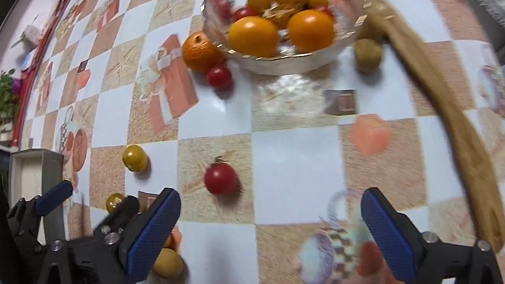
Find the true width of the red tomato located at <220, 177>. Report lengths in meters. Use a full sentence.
The breadth of the red tomato located at <220, 177> is about 0.023 meters.
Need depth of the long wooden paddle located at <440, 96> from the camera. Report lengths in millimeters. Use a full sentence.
In this image, the depth of the long wooden paddle located at <440, 96> is roughly 132 millimeters.
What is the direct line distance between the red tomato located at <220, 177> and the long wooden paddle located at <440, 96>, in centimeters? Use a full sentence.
Taking depth into account, the red tomato located at <220, 177> and the long wooden paddle located at <440, 96> are 16.9 centimeters apart.
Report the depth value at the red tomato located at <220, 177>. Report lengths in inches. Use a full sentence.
The z-distance from the camera to the red tomato located at <220, 177> is 5.5 inches.
